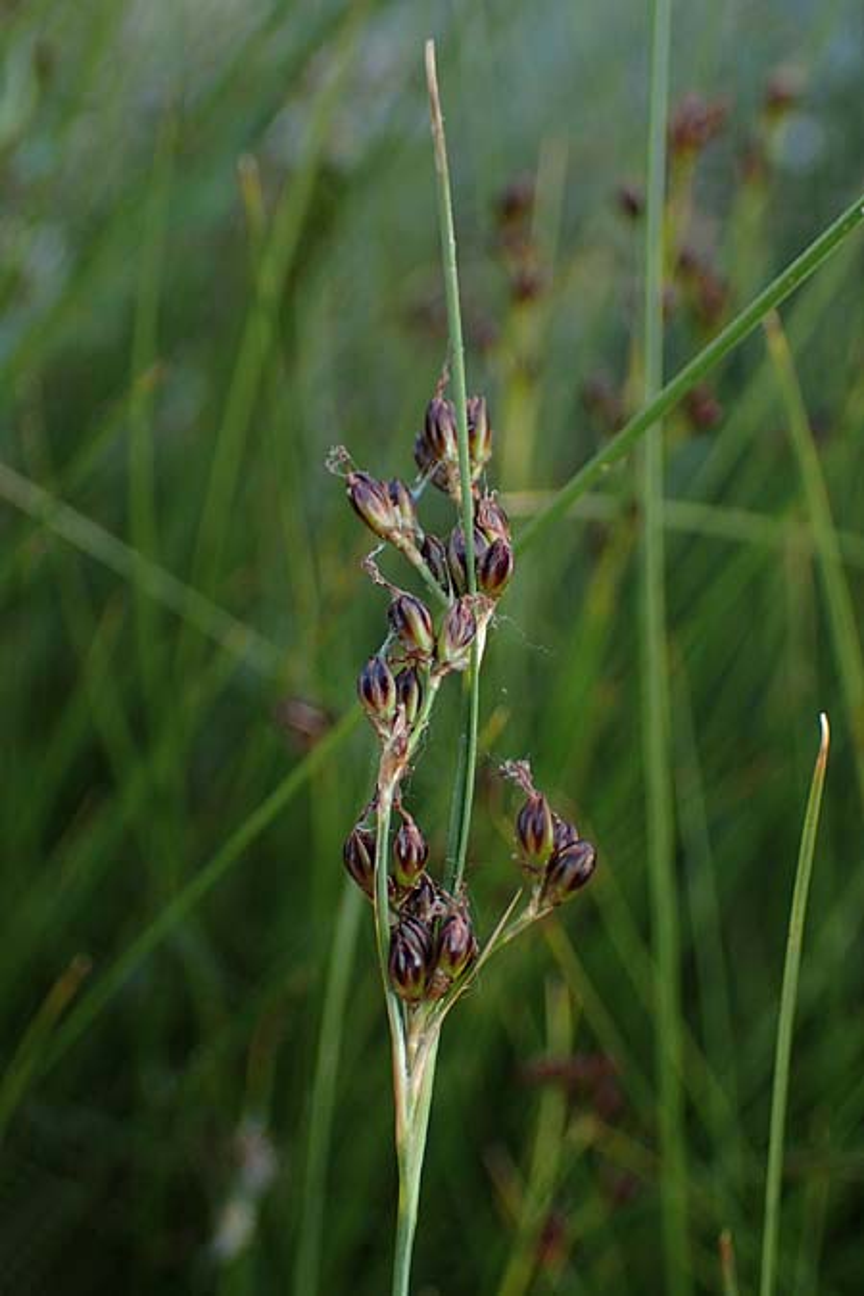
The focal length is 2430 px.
Lengthwise, the inflorescence at column 409, row 705 comes in at around 3.0cm.
The picture puts the inflorescence at column 409, row 705 at a depth of 11.9cm.
